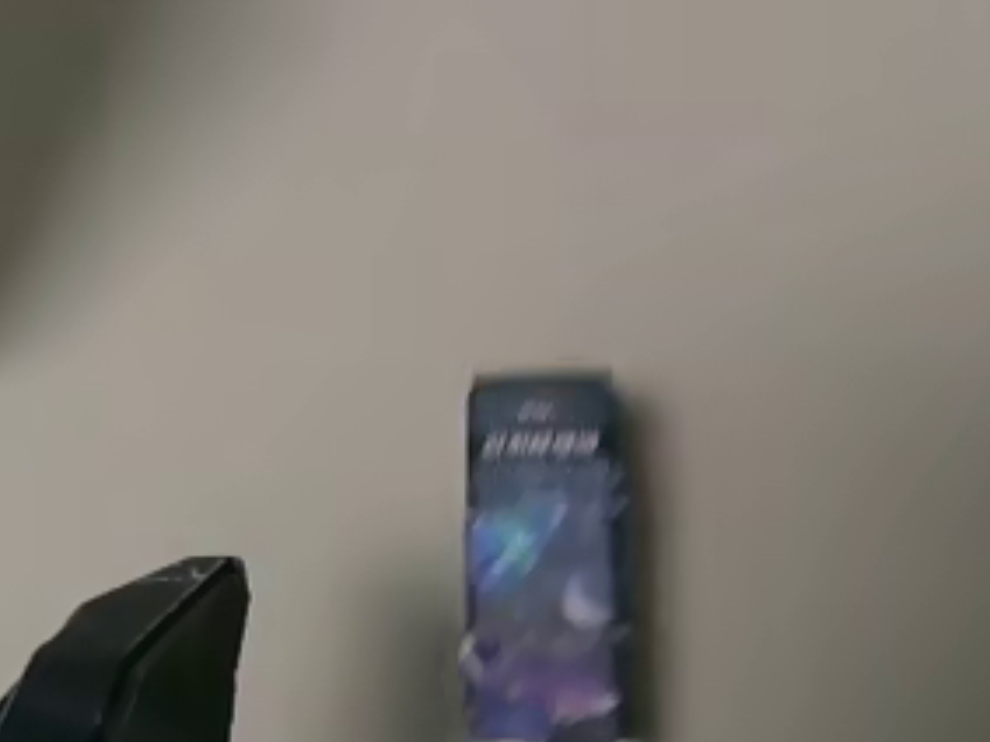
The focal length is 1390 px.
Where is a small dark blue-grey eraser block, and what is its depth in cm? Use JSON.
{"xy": [557, 575], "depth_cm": 14.5}
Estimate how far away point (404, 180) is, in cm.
16.6
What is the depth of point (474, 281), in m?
0.163
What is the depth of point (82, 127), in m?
0.171
